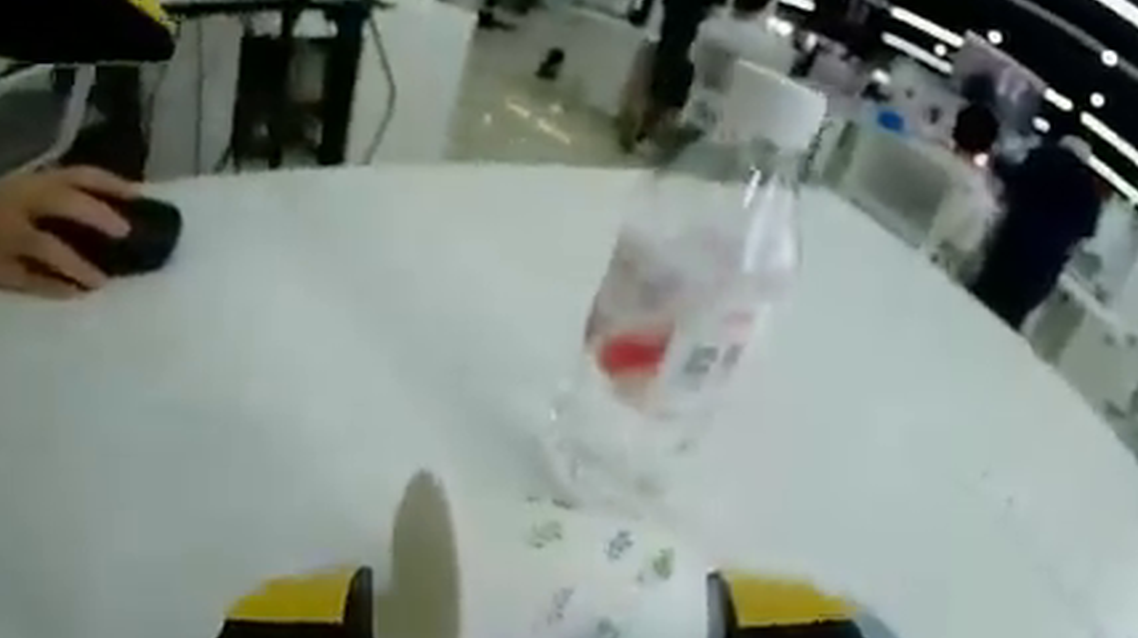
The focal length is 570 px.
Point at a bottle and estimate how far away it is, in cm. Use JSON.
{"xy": [708, 245], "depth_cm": 16.5}
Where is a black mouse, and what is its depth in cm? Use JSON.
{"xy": [139, 253], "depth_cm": 24.9}
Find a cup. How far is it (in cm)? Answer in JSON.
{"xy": [525, 599], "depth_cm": 11.5}
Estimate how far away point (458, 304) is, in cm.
31.7
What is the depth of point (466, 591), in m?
0.113
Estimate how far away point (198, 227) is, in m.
0.308
